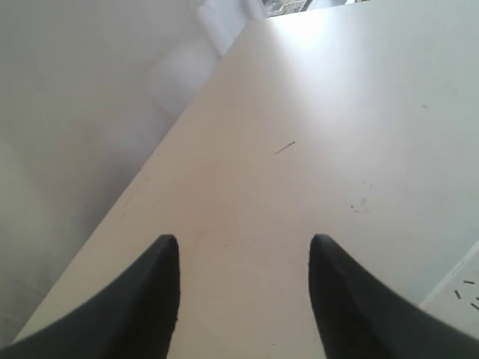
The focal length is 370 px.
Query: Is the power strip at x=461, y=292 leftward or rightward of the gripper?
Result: right
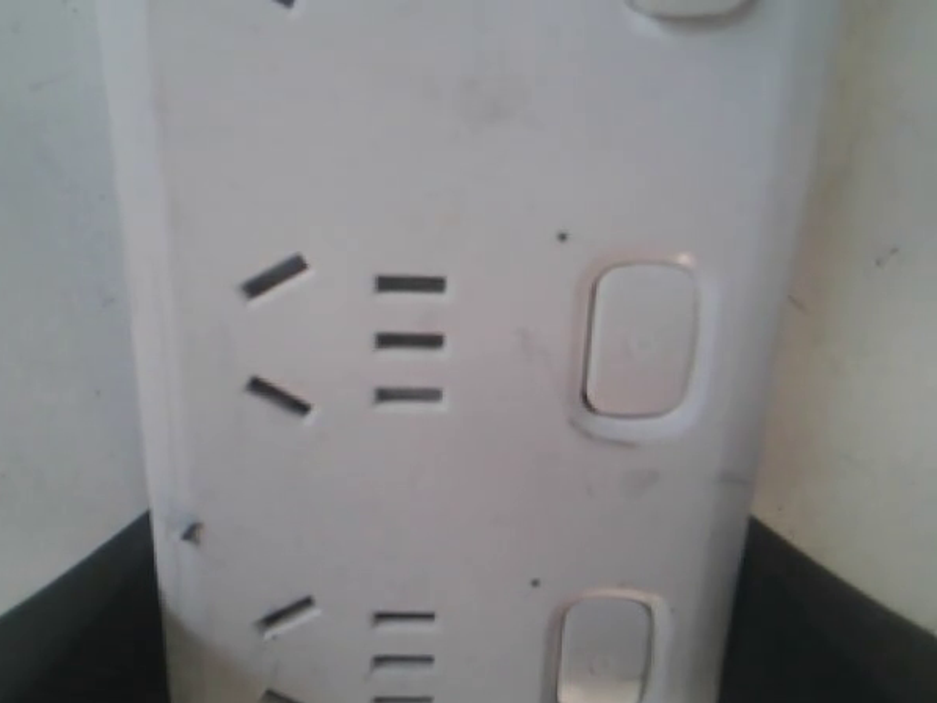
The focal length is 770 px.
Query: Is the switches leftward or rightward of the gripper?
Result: right
